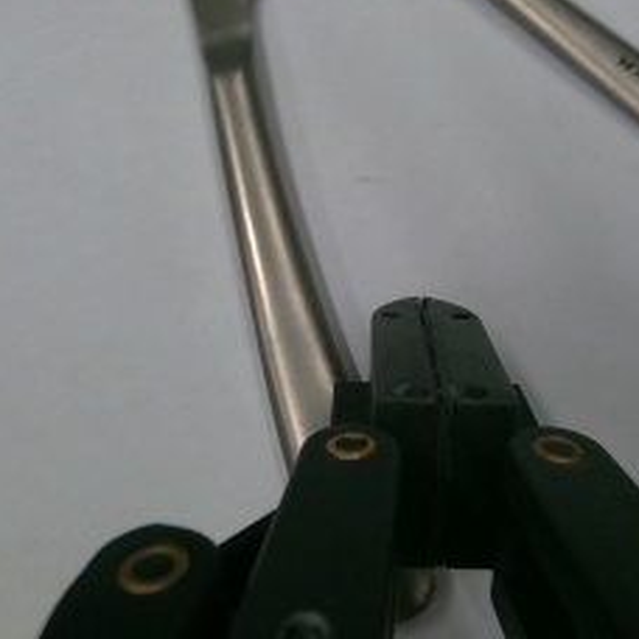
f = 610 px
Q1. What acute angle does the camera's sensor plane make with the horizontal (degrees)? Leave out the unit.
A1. 16

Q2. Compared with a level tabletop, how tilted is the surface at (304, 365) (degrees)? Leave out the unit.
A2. 3

